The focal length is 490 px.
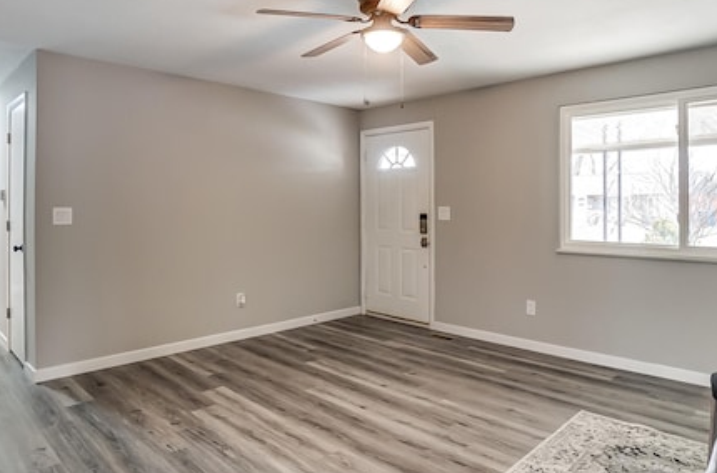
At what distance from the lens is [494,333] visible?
15.0 feet

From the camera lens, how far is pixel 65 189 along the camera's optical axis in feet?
12.3

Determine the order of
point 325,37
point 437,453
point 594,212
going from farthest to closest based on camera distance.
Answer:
point 594,212
point 325,37
point 437,453

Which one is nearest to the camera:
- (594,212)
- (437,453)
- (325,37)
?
(437,453)

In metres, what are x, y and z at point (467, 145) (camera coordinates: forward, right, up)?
(4.68, 1.07, 0.89)

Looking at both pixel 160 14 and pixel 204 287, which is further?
pixel 204 287

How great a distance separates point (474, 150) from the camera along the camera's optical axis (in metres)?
4.64

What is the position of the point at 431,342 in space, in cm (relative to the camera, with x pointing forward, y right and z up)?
(460, 69, -99)

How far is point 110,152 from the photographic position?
12.9ft

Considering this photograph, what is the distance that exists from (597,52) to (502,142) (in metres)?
1.15

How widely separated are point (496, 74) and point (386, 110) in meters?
1.62

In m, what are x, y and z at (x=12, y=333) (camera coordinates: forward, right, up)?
(4.26, -2.90, -0.81)

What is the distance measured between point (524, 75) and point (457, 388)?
2667mm

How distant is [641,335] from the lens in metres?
3.68

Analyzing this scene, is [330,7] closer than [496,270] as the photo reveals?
Yes

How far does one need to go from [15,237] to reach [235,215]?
1734 mm

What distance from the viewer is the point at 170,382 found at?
3.63m

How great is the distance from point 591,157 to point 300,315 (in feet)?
10.6

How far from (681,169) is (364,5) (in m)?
2.61

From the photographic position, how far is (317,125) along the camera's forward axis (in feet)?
17.5

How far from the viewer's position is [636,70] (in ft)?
11.9

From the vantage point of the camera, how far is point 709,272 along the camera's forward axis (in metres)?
3.34

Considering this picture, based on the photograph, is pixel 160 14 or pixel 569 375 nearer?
pixel 160 14
